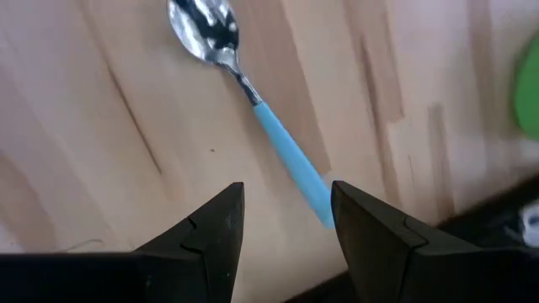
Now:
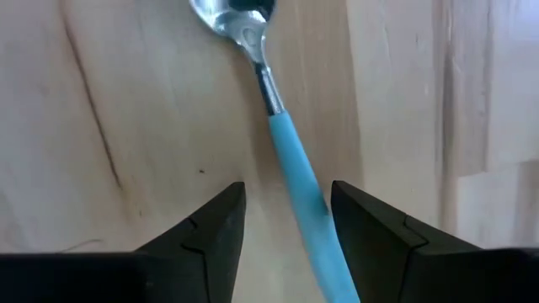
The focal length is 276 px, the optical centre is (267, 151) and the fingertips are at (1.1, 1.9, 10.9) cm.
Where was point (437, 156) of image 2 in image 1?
[368, 111]
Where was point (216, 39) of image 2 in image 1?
[207, 65]
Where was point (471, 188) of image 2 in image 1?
[396, 128]
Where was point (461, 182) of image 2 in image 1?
[390, 126]
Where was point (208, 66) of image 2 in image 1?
[205, 83]
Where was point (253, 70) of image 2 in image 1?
[235, 79]
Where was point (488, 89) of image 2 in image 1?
[394, 61]
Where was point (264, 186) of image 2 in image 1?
[258, 154]
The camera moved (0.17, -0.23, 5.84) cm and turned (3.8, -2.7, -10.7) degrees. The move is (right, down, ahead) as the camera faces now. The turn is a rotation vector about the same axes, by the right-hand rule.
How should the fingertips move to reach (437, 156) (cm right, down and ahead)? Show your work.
In image 1: (368, 111)
Lens distortion: small
Without the rotation = (368, 111) rotated by (-3.8, 2.7, 10.7) degrees = (386, 150)
Shift in x = 386 - 437 = -51 px
Pixels from centre = 386 - 267 = 119 px
Depth = (focal length × move right - pixels from centre × move ahead) / shift = (276 × 0.17 - 119 × 5.84) / (-51) = (46.92 - 694.96) / (-51) = -648.04 / (-51) = 12.7 cm
Right of the camera = (x - centre x) × depth / focal length = (437 - 267) × 12.7 / 276 = 7.8 cm
Down from the camera = (y - centre y) × depth / focal length = (156 - 151) × 12.7 / 276 = 0.2 cm
From the fingertips = (right, down, depth) - fingertips = (7.8, 0.2, 12.7) - (1.1, 1.9, 10.9) = (6.7, -1.7, 1.8) cm
Would the fingertips close on that exact spot? no
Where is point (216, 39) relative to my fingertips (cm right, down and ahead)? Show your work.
In image 1: (207, 65)
Lens distortion: small
Without the rotation = (207, 65) rotated by (-3.8, 2.7, 10.7) degrees = (236, 77)
Shift in y = 77 - 39 = 38 px
Pixels from centre = 77 - 151 = -74 px
Depth = (focal length × move down - pixels from centre × move ahead) / shift = (276 × (-0.23) - (-74) × 5.84) / 38 = (-63.48 - (-432.16)) / 38 = 368.68 / 38 = 9.7 cm
Right of the camera = (x - centre x) × depth / focal length = (216 - 267) × 9.7 / 276 = -1.8 cm
Down from the camera = (y - centre y) × depth / focal length = (39 - 151) × 9.7 / 276 = -3.9 cm
From the fingertips = (right, down, depth) - fingertips = (-1.8, -3.9, 9.7) - (1.1, 1.9, 10.9) = (-2.9, -5.8, -1.2) cm
Would the fingertips close on that exact spot? no
